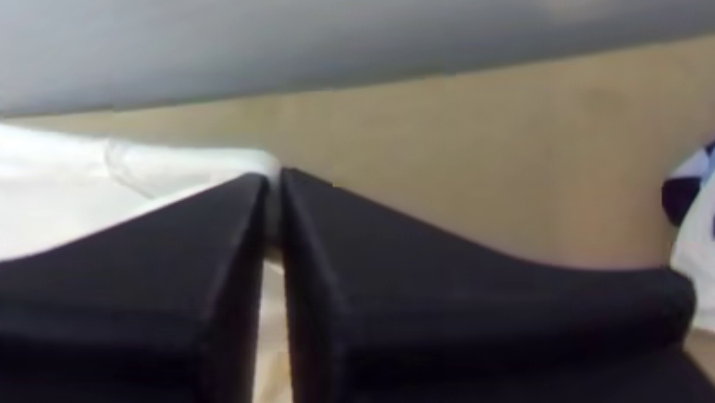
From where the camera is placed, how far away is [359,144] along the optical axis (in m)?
0.482

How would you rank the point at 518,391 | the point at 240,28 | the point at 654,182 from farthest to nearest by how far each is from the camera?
the point at 240,28 > the point at 654,182 > the point at 518,391

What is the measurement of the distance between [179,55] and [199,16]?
71mm

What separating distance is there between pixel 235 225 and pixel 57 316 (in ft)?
0.112

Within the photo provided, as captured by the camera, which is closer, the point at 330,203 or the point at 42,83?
the point at 330,203

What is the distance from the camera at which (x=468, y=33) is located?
500 mm

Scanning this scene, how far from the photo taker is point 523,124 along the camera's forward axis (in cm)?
43.7

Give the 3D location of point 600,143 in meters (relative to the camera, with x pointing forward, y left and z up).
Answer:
(0.409, -0.179, 0.033)

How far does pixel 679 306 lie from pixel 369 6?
1.502ft

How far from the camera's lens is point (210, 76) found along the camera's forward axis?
57.5 centimetres

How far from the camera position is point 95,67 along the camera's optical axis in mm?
571

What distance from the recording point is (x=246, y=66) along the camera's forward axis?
55.6cm

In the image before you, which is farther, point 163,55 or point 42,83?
point 42,83

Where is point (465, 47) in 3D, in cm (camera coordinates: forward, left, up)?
(51.9, -10.0, 13.7)

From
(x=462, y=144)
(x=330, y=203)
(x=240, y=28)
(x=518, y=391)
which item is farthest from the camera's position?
(x=240, y=28)

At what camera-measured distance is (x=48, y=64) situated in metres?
0.570

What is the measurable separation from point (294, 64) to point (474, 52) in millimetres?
172

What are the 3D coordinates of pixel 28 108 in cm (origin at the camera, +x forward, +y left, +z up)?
(67.2, 42.3, 10.1)

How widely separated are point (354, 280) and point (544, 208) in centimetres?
38.2

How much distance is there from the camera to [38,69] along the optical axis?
1.915ft

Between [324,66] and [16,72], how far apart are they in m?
0.366

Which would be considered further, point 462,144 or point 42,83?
point 42,83

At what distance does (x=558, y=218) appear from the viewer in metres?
0.404
